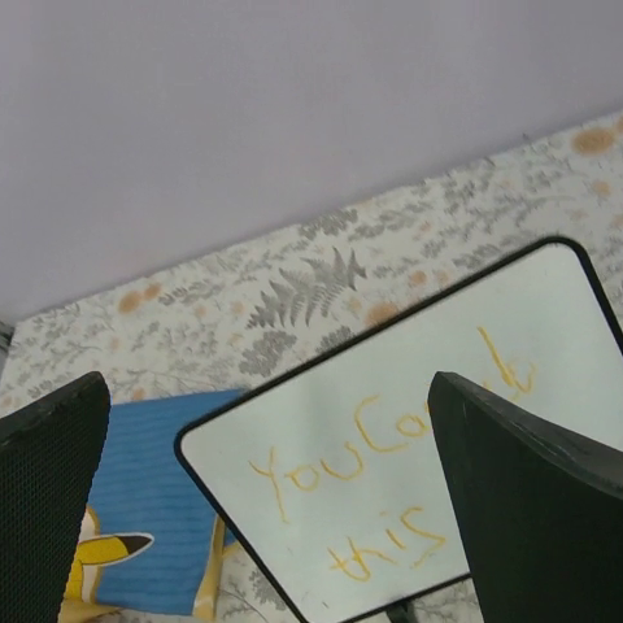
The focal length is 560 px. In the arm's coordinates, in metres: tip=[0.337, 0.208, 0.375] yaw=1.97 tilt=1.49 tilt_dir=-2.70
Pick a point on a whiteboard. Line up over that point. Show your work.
Whiteboard: at (312, 464)
Going straight down, the gripper lands at: (497, 591)
Error right in the picture ≈ -0.089 m
Error up in the picture ≈ 0.070 m
Picture right, in the arm's axes = (cos(yaw), sin(yaw)) = (cos(1.97), sin(1.97)) = (-0.389, 0.921)
Picture up, in the arm's axes = (-sin(yaw), cos(yaw)) = (-0.921, -0.389)
Move = error right × picture right + error up × picture up = -0.089 × (-0.389, 0.921) + 0.070 × (-0.921, -0.389) = (-0.030, -0.109) m
New position = tip + move = (0.337, 0.208) + (-0.030, -0.109) = (0.307, 0.099) m
Distance to move = √((-0.030)² + (-0.109)²) = 0.113 m
Lined up to begin with (within 0.02 m)? 0.113 ≥ 0.02, so no
